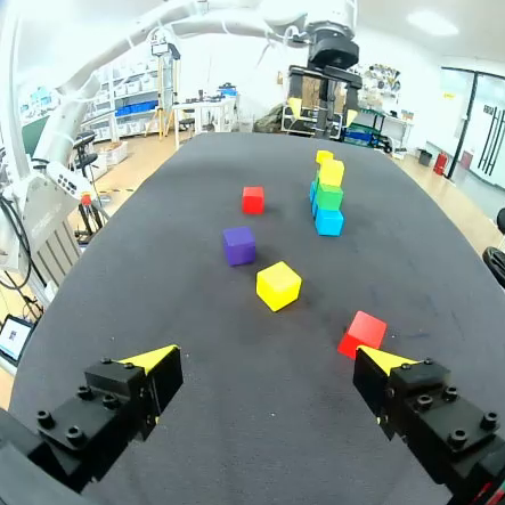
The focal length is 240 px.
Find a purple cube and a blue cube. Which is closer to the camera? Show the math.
Purple cube: at (239, 245), depth: about 25.3 cm
Blue cube: at (328, 221), depth: about 31.7 cm
Compare the depths: 25.3 < 31.7
Closer to the camera: purple cube
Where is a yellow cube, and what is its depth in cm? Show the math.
Pixel: (277, 282)
Edge pixels: (263, 270), (293, 300)
Size in the image = sqrt((293 - 263)^2 + (300 - 270)^2) = 42 px
Physical size: about 4.1 cm
Depth = focal length * physical size / size in the image = 240 * 4.1 / 42 = 23.4 cm
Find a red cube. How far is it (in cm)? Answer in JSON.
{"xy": [366, 331], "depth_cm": 18.5}
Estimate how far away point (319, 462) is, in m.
0.130
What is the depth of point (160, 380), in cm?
7.9
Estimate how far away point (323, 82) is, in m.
1.990
